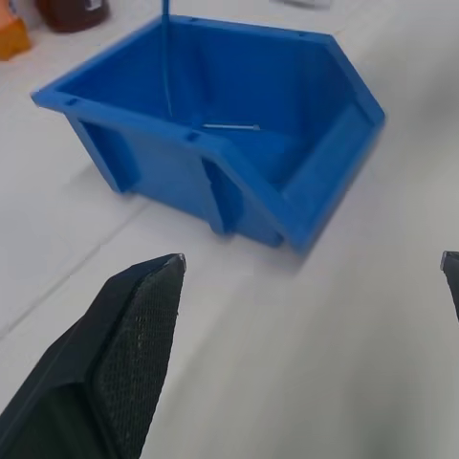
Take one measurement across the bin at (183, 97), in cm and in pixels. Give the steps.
Actual span ≈ 19.0 cm
Endpoints: (88, 59), (358, 168)
Span in pixels = √((358 - 88)² + (168 - 59)²) = 291 px
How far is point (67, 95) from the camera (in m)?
0.220
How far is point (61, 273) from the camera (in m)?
0.246
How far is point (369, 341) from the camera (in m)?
0.191
